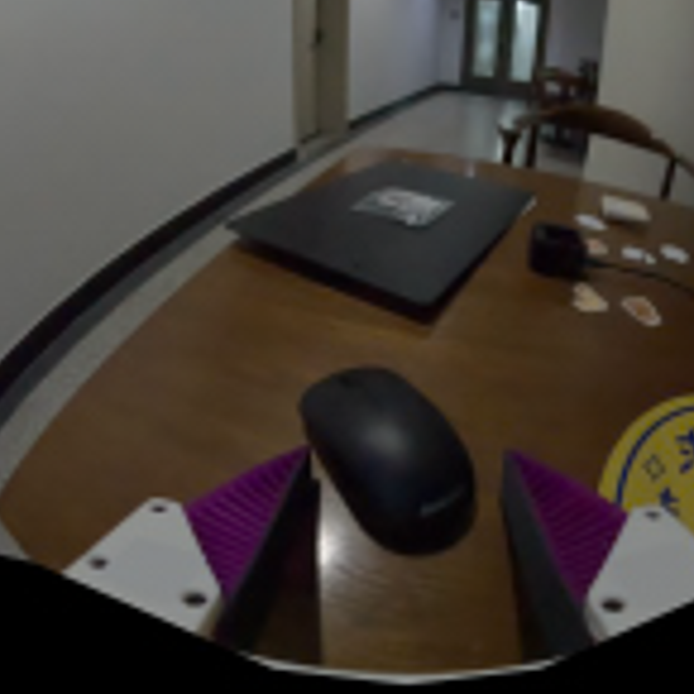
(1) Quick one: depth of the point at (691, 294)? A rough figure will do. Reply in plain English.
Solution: Roughly 312 mm from the viewpoint.
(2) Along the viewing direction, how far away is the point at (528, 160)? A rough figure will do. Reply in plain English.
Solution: Its depth is about 1146 mm.
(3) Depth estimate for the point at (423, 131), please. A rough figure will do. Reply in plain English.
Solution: 3758 mm.
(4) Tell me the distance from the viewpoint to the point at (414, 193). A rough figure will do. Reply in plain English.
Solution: Its depth is about 456 mm.
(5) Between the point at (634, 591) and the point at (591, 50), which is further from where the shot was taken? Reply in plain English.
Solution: The more distant is the point at (591, 50).
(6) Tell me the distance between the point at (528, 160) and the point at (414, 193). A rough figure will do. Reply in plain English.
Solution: roughly 944 mm
